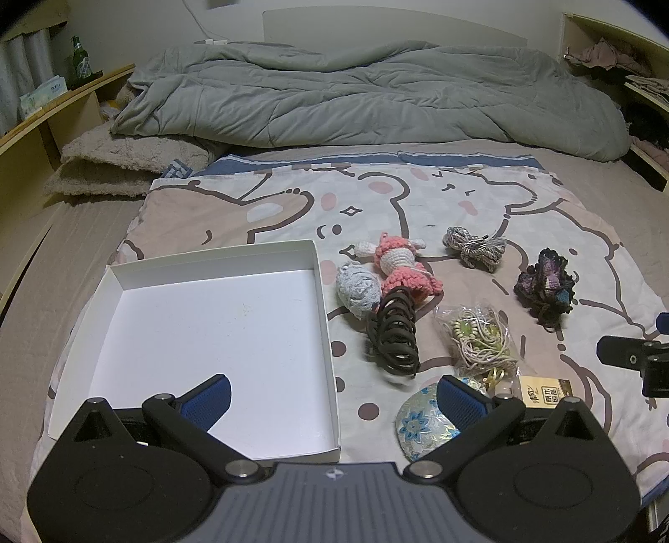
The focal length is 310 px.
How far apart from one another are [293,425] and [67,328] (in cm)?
41.6

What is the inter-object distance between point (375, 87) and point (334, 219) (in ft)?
1.96

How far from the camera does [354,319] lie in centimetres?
37.0

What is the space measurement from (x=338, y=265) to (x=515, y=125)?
78.6 cm

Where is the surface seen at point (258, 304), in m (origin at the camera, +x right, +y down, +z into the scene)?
(-0.094, -0.001, 0.387)

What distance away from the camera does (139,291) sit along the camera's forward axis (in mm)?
407

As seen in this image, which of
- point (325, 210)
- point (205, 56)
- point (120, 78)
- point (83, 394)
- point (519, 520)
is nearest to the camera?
point (519, 520)

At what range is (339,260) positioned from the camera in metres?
0.44

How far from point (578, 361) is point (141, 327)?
0.58 meters

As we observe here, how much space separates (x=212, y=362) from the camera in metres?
0.34

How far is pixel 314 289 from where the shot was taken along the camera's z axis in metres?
0.40

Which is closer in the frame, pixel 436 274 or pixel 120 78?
pixel 436 274

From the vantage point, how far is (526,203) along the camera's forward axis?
0.53 m

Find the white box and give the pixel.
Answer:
[318,302]

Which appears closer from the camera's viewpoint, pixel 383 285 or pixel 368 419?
pixel 368 419

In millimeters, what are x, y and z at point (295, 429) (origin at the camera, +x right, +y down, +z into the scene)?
(-37, 120, 287)

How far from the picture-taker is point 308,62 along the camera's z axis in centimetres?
79.2

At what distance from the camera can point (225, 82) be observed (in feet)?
2.15
